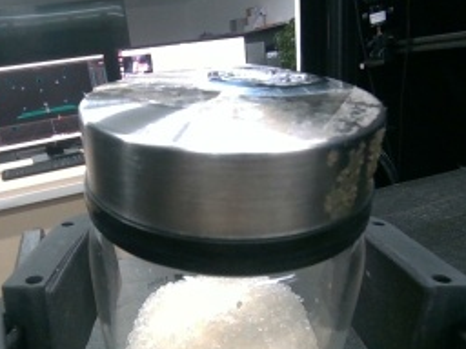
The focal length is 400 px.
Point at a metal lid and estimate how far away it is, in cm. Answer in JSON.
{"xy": [233, 151], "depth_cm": 5.7}
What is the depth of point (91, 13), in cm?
356.2
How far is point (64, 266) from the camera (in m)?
0.079
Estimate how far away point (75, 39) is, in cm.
354.3
